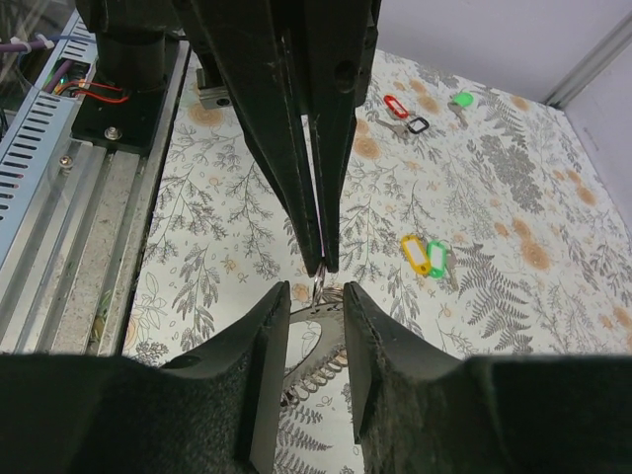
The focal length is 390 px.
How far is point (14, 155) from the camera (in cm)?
33.5
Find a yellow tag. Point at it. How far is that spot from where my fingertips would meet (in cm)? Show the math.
Where the fingertips would meet: pixel (317, 289), depth ≈ 14.9 cm
Yellow tag: pixel (411, 244), depth ≈ 43.5 cm
Forward = object depth - fingertip depth = 43.5 - 14.9 = 28.6 cm
Right of the fingertips ≈ 10.4 cm
Down from the fingertips ≈ -1.5 cm
Distance = sqrt(forward^2 + right^2 + down^2) = sqrt(28.6^2 + 10.4^2 + (-1.5)^2) = 30.5 cm
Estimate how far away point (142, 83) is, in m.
0.40
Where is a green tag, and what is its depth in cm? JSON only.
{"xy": [437, 252], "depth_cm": 44.4}
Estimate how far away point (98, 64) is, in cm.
38.8
